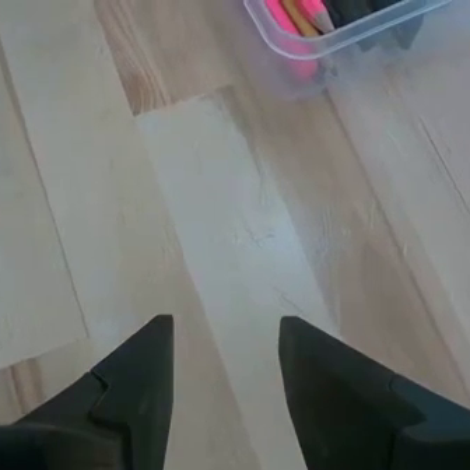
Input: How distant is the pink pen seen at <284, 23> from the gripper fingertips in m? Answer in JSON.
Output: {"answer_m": 0.136}
